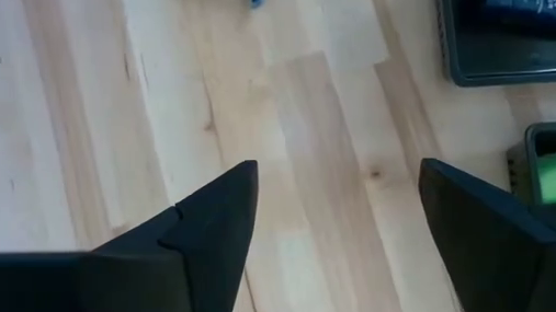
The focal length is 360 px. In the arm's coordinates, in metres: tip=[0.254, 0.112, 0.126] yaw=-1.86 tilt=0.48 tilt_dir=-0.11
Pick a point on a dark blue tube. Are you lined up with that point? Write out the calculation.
Dark blue tube: at (542, 3)
Where the gripper would land: (349, 171)
Gap right in the image: about 0.126 m
Gap up in the image: about 0.109 m
Image right, in the arm's axes = (cos(yaw), sin(yaw)) = (cos(-1.86), sin(-1.86)) = (-0.285, -0.958)
Image up, in the arm's axes = (-sin(yaw), cos(yaw)) = (0.958, -0.285)
Move = gap right * image right + gap up * image up = 0.126 * (-0.285, -0.958) + 0.109 * (0.958, -0.285) = (0.069, -0.152) m
New position = tip + move = (0.254, 0.112) + (0.069, -0.152) = (0.323, -0.040) m
Length of the move = sqrt(0.069^2 + (-0.152)^2) = 0.167 m
Lined up (within 0.02 m)? 0.167 >= 0.02, so no
